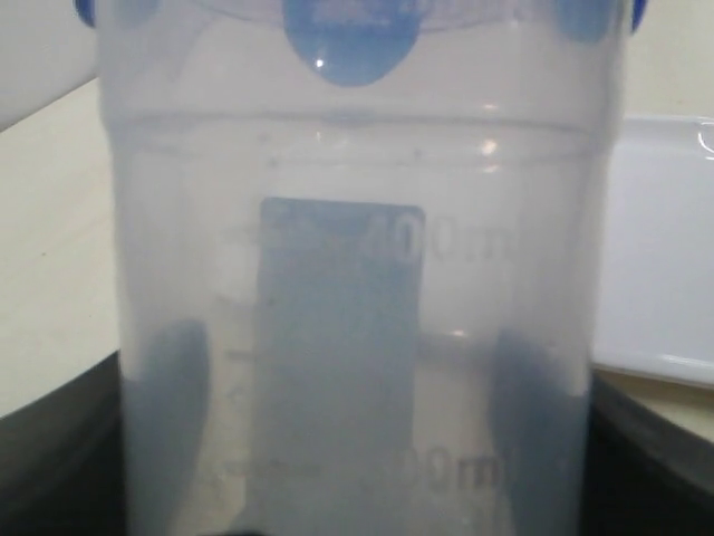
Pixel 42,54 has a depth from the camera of forty-six centimetres.
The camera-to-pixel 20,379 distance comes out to twenty-one centimetres.
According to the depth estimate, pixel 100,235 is twenty-nine centimetres from the camera.
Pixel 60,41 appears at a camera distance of forty-seven centimetres.
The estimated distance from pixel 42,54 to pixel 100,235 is twenty-six centimetres.
